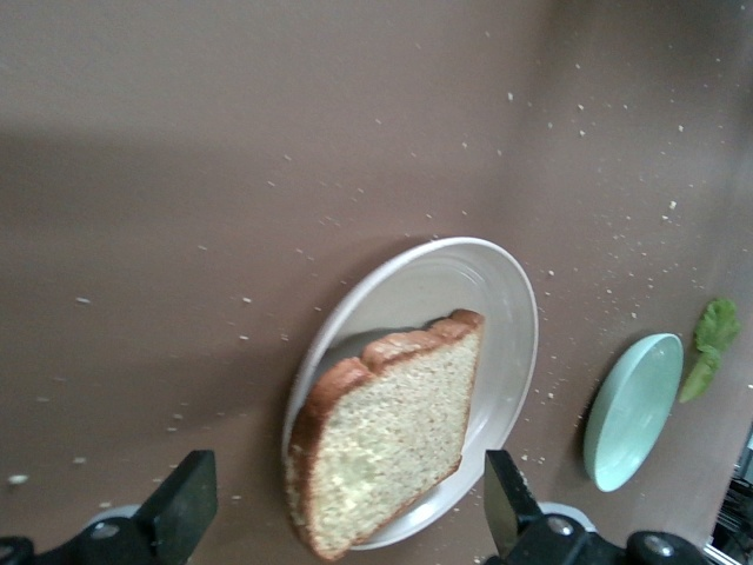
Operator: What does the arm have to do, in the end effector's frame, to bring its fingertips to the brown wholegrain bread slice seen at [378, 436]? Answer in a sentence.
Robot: It's 0.9 cm to the right, 2.1 cm down and 7.0 cm forward.
